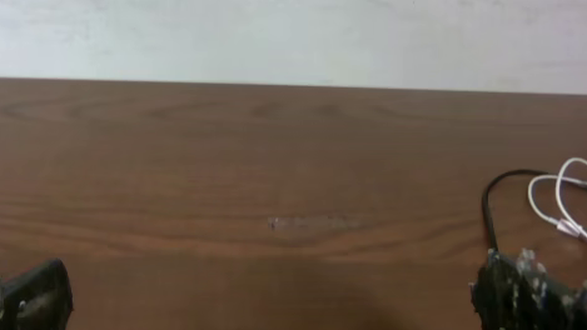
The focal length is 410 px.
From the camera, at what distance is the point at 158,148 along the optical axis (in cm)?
44.4

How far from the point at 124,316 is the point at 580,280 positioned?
340mm

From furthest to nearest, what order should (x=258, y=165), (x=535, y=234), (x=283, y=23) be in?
(x=283, y=23) > (x=258, y=165) > (x=535, y=234)

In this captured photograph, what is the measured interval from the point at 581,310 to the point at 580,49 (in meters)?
0.672

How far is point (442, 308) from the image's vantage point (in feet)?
0.979

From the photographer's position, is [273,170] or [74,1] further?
[74,1]

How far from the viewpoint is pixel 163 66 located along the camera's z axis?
586 millimetres

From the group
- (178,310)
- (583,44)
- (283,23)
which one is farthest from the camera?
(583,44)

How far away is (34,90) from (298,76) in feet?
1.247

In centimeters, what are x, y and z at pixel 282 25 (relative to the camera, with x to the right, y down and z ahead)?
(-1.6, -19.5, 56.1)

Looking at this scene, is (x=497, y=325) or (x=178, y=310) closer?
(x=497, y=325)

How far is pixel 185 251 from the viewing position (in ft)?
1.059

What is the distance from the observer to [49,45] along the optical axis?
55.8 centimetres

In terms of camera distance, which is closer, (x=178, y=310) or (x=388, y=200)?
(x=178, y=310)

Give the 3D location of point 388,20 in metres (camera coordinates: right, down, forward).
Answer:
(0.131, -0.201, 0.565)

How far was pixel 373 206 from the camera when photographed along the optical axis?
38.7 centimetres

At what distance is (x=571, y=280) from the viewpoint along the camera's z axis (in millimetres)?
330

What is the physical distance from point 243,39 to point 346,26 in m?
0.145

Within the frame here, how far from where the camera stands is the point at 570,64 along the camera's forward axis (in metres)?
0.614

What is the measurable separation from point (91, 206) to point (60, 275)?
0.981 ft

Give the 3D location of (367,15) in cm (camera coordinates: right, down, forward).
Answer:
(10.1, -20.6, 55.9)

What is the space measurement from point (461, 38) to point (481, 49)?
36 millimetres

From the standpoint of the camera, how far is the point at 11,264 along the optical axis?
0.296 m
